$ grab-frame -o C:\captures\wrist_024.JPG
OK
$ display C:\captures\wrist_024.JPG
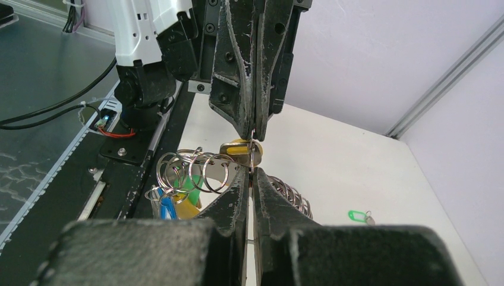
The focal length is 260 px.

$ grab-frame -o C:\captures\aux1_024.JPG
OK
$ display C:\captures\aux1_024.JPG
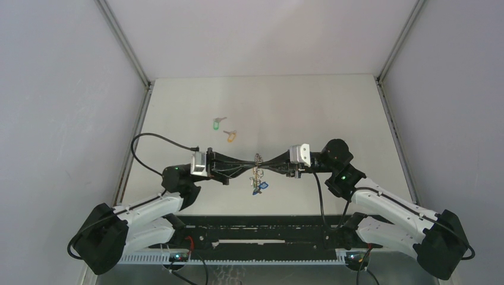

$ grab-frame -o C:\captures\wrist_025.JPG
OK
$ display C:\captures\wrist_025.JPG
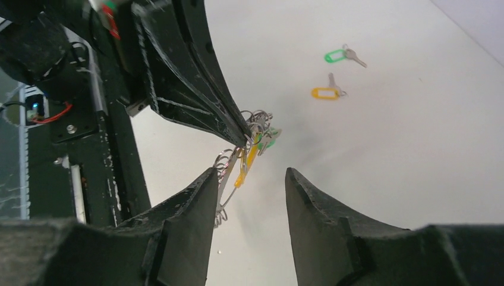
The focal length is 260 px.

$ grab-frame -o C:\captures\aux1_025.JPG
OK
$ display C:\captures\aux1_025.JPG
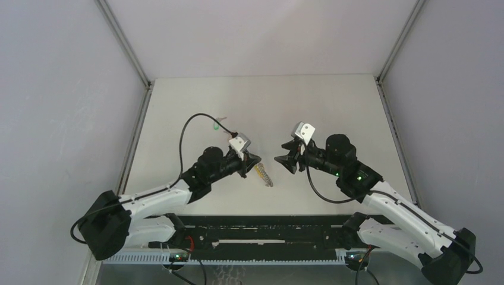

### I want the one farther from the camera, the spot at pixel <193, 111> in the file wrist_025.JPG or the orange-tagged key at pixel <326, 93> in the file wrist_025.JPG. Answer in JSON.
{"value": "orange-tagged key at pixel <326, 93> in the file wrist_025.JPG"}

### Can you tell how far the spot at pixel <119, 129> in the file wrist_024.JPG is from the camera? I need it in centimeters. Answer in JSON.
{"value_cm": 47.4}

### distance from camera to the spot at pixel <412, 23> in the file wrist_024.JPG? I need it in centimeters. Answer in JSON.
{"value_cm": 65.8}

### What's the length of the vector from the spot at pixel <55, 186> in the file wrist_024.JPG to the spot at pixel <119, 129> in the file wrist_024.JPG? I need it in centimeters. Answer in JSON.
{"value_cm": 14.3}

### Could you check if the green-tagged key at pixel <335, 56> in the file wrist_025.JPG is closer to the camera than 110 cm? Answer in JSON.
{"value": true}

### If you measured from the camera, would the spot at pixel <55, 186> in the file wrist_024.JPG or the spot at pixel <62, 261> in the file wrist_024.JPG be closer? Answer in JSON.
{"value": "spot at pixel <62, 261> in the file wrist_024.JPG"}

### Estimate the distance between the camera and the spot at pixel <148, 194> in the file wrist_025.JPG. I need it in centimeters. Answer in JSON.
{"value_cm": 37.8}

